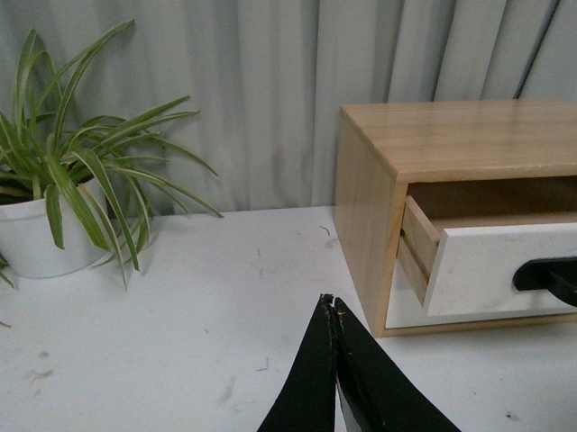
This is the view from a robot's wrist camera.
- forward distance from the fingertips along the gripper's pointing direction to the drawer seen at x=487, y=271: 13.2 cm
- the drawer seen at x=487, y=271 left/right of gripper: right
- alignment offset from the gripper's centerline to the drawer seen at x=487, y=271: 13.8 cm right, 9.5 cm down
